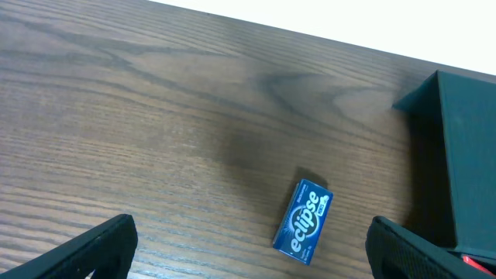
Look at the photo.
- For a 20 millimetres opening, is the blue mint pack narrow enough? (Y/N)
- N
- Report the longest visible dimension of the blue mint pack. (in mm) No need to be exact. Say it as you would aloud.
- seventy-five millimetres
